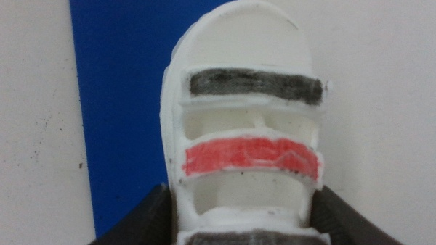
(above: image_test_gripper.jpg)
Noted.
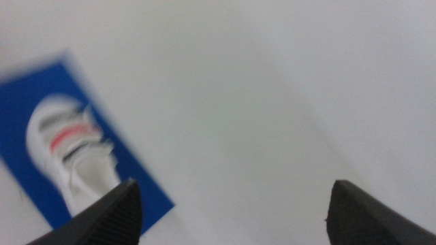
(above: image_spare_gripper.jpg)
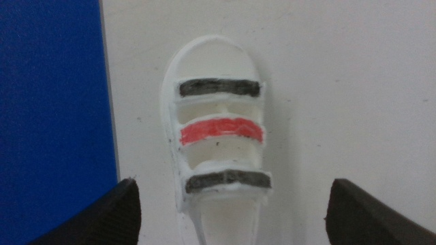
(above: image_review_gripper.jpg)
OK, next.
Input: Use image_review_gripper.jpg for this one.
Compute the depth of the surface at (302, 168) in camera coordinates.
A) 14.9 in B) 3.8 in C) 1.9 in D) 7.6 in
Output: D) 7.6 in
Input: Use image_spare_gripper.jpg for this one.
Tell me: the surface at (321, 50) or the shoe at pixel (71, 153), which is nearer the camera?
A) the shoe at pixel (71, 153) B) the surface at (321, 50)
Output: A) the shoe at pixel (71, 153)
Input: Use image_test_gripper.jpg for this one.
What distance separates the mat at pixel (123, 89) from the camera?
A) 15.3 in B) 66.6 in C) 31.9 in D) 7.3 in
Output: D) 7.3 in
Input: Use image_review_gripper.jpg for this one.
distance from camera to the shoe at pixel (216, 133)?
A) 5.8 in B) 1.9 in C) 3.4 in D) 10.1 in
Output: A) 5.8 in
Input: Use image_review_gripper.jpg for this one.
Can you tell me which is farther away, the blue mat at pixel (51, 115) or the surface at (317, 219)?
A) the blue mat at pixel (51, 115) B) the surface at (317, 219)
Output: B) the surface at (317, 219)
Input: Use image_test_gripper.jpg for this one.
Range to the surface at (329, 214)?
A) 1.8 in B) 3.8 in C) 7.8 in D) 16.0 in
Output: B) 3.8 in
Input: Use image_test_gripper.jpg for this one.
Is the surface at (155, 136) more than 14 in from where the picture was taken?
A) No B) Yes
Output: A) No
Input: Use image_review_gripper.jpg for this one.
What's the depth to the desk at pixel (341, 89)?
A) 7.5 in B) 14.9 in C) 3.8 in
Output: A) 7.5 in
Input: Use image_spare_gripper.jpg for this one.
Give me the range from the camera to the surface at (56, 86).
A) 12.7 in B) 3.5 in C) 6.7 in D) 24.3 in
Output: A) 12.7 in
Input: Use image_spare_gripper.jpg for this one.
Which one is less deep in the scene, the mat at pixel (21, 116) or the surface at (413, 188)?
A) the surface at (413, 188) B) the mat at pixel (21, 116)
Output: B) the mat at pixel (21, 116)
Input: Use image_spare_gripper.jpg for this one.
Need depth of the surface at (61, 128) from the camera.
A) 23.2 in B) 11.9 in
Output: B) 11.9 in
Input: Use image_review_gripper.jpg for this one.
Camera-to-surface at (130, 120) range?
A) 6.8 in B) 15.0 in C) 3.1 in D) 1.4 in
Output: A) 6.8 in
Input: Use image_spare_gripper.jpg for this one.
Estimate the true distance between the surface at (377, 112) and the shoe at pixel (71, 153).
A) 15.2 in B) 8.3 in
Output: A) 15.2 in
